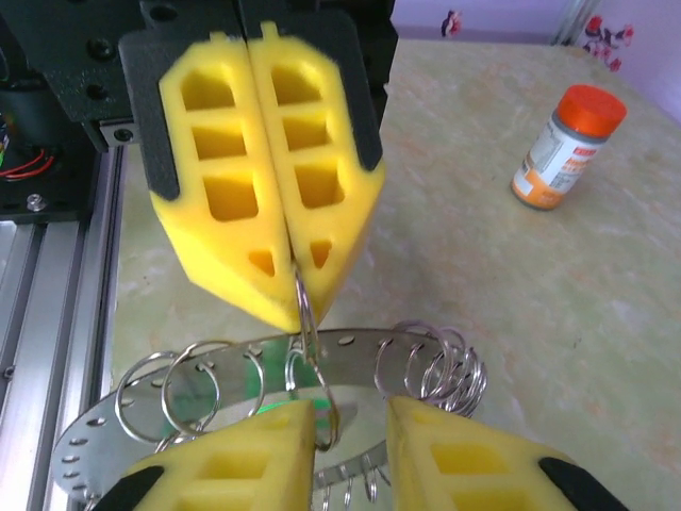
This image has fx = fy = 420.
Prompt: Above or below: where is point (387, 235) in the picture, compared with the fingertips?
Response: Above.

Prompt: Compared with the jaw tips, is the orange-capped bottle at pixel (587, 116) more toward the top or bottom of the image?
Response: Top.

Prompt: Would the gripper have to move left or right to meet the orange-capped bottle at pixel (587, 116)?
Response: right

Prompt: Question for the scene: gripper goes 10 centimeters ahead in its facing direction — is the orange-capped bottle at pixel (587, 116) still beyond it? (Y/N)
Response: Y.

